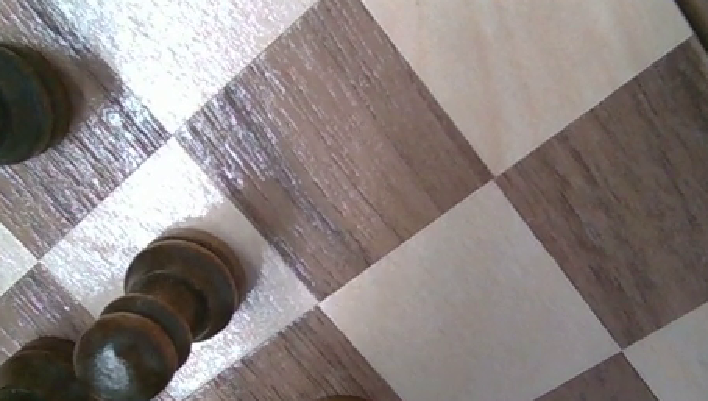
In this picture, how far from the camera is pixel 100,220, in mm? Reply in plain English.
Approximately 96 mm.
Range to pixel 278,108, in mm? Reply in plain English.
That's 88 mm.
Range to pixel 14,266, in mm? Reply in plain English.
The camera is 100 mm from pixel 14,266.
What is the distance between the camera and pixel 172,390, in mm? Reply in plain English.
103 mm or so.
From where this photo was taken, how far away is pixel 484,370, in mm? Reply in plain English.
95 mm from the camera.
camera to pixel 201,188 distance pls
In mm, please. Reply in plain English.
I'd say 92 mm.
